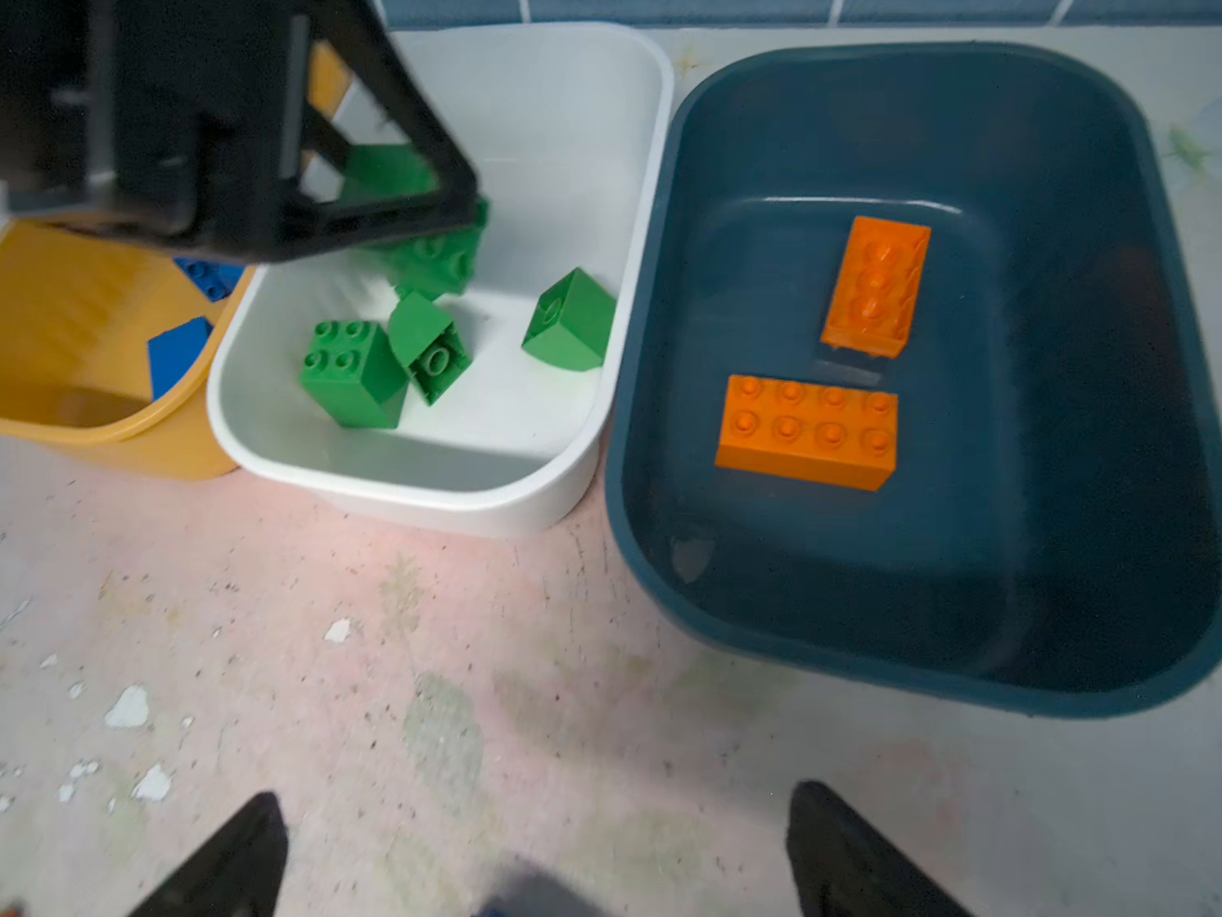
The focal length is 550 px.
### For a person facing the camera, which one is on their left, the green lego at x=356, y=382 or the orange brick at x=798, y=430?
the orange brick

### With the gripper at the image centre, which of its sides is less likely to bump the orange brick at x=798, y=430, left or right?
left

